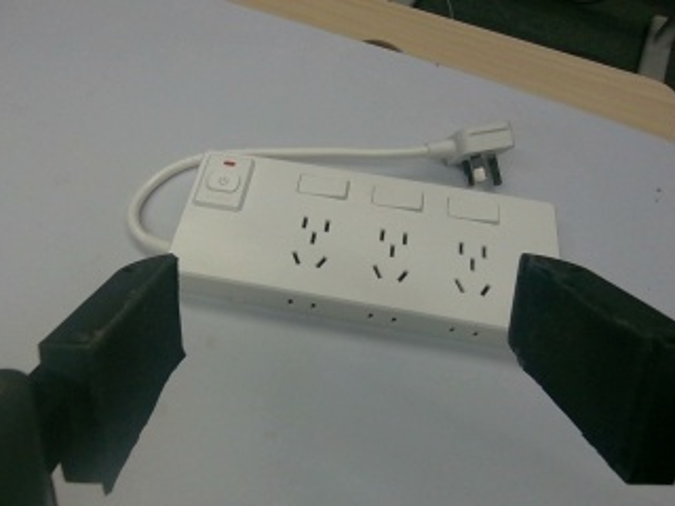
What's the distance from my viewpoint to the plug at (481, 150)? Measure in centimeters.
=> 28.8 centimeters.
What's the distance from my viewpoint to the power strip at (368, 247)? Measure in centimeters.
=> 25.4 centimeters.
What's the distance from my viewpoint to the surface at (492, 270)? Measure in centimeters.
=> 25.5 centimeters.
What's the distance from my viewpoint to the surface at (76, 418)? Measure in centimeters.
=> 6.5 centimeters.
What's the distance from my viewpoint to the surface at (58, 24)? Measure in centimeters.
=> 36.5 centimeters.
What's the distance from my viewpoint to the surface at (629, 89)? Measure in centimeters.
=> 40.7 centimeters.
